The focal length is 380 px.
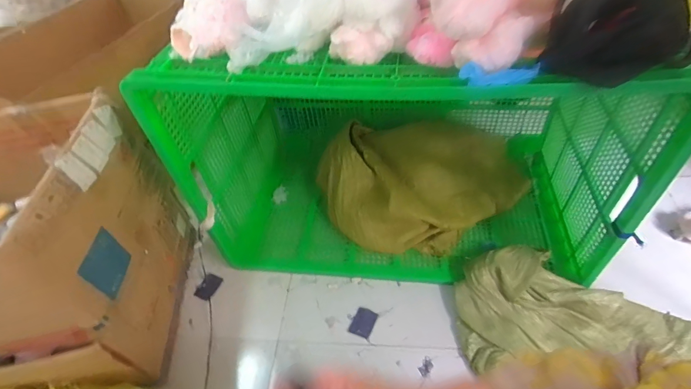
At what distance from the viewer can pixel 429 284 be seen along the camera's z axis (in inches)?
43.49

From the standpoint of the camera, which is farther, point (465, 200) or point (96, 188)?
point (465, 200)

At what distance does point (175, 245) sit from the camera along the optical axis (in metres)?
1.160

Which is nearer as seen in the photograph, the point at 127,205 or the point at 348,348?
the point at 127,205

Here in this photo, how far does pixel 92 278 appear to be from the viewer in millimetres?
763

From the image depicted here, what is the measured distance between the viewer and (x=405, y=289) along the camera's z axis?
43.66 inches

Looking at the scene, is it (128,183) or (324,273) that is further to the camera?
(324,273)

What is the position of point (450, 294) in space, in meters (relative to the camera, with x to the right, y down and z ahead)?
(0.297, 0.281, 1.069)

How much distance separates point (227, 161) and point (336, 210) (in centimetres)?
36.7

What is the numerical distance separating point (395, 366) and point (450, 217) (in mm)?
440

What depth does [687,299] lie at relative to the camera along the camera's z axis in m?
1.035

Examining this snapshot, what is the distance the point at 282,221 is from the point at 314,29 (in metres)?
0.711

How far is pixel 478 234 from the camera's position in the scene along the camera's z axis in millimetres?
1226

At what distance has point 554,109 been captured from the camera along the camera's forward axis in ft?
4.048

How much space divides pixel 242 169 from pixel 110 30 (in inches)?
36.10

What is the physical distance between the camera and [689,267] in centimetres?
103.3

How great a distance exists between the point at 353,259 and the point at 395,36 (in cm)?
71.1

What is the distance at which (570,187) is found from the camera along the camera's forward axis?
1.143 meters

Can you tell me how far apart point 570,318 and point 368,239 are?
1.905 ft

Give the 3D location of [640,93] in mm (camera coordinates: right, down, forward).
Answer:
(641, -218, 806)

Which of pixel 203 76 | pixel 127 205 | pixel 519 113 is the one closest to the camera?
pixel 203 76

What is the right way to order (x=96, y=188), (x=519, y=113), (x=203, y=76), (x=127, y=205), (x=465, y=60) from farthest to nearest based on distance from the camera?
(x=519, y=113)
(x=127, y=205)
(x=96, y=188)
(x=203, y=76)
(x=465, y=60)

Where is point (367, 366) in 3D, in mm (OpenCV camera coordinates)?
(57, 444, 989)
